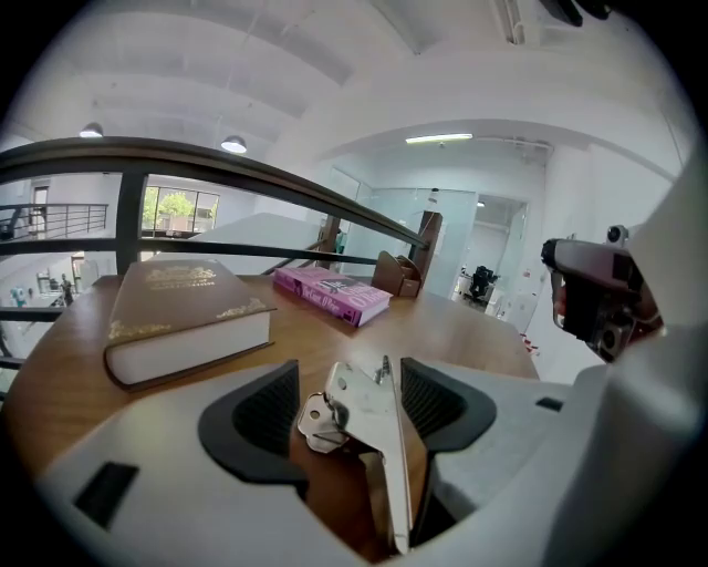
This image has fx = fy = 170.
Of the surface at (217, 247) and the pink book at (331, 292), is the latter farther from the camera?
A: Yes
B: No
B: No
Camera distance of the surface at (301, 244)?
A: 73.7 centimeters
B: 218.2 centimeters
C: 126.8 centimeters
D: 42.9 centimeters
B: 218.2 centimeters
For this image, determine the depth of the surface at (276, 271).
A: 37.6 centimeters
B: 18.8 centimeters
A: 37.6 centimeters
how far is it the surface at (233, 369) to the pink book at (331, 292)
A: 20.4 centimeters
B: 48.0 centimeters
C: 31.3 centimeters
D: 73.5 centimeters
A: 20.4 centimeters
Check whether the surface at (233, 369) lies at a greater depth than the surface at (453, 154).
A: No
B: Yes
A: No
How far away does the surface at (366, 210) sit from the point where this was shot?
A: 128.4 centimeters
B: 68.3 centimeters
B: 68.3 centimeters
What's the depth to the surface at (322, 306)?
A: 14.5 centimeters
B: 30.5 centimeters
B: 30.5 centimeters
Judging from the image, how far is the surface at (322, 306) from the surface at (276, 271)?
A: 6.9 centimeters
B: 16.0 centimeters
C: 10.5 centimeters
B: 16.0 centimeters
